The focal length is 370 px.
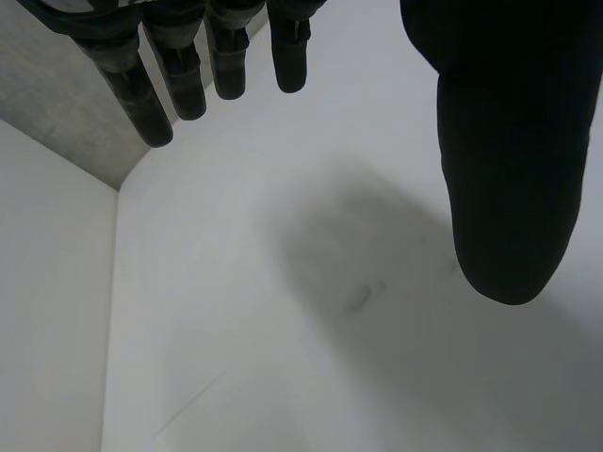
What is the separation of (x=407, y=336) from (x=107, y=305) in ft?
1.243

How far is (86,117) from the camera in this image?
1.946 ft

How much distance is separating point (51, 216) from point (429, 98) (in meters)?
0.483

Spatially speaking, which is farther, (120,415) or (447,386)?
(120,415)

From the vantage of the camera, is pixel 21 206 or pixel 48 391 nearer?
pixel 48 391

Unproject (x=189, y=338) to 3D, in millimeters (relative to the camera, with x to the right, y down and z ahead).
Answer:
(-92, 90, 303)

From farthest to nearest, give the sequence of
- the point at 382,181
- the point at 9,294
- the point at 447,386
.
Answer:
the point at 9,294, the point at 382,181, the point at 447,386

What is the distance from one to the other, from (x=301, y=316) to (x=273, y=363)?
1.32 inches

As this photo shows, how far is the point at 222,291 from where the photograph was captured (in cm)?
30.6

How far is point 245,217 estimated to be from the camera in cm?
34.2

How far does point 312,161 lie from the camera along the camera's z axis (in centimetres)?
31.9

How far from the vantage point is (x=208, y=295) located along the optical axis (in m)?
0.317

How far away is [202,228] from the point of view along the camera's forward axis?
0.385 m

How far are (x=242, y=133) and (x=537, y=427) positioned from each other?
1.293 ft

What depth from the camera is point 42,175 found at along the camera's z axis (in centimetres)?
53.3

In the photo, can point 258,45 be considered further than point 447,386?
Yes

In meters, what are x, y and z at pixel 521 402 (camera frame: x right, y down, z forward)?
(0.087, 0.069, 0.145)

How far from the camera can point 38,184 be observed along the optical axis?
1.677 ft

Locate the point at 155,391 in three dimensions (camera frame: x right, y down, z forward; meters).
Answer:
(-0.119, 0.131, 0.297)

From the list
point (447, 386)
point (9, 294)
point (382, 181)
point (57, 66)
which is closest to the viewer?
point (447, 386)

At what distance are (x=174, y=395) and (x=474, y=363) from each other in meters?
0.219

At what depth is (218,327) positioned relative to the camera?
0.939 ft

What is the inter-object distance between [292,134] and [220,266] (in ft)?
0.485
